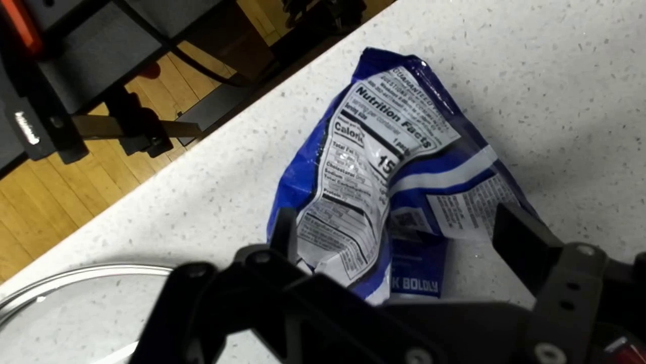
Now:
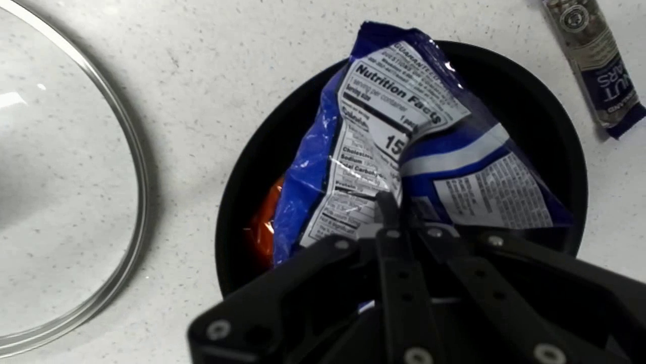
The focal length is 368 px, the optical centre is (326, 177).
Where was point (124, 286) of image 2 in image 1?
out of view
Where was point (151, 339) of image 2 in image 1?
out of view
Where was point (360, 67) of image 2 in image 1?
moved
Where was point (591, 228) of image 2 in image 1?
out of view
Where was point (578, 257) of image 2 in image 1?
out of view
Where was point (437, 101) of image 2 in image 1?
moved
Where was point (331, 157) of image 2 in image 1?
moved
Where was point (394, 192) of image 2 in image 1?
moved
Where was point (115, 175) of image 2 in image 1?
out of view
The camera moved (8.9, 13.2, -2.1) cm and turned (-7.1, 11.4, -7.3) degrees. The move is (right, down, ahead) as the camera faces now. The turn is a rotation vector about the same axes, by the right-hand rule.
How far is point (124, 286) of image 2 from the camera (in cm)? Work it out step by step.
Same point in image 1: out of view, so can't triangulate
Depth ≈ 30.0 cm
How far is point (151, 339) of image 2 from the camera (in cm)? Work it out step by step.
Same point in image 1: out of view, so can't triangulate
Depth ≈ 31.7 cm
